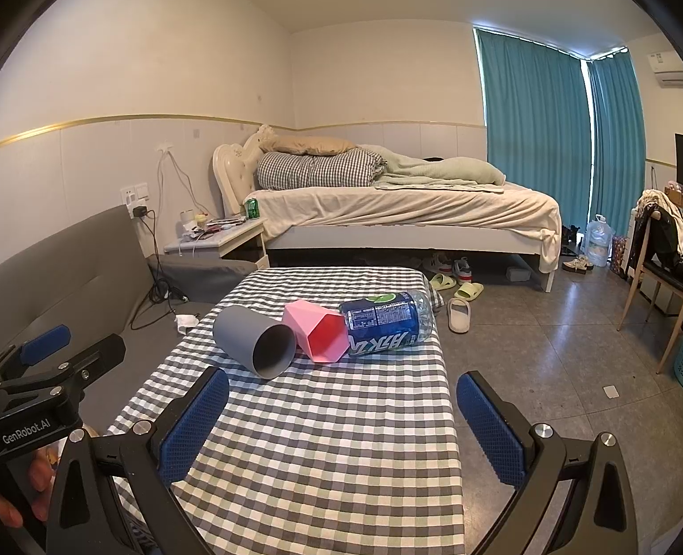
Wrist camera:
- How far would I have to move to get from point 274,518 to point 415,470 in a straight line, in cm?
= 12.7
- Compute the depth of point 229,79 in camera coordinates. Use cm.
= 154.1
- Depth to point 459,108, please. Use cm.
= 234.4
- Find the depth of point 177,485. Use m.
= 0.165
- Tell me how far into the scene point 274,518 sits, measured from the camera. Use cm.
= 15.0
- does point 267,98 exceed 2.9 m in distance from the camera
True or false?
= false
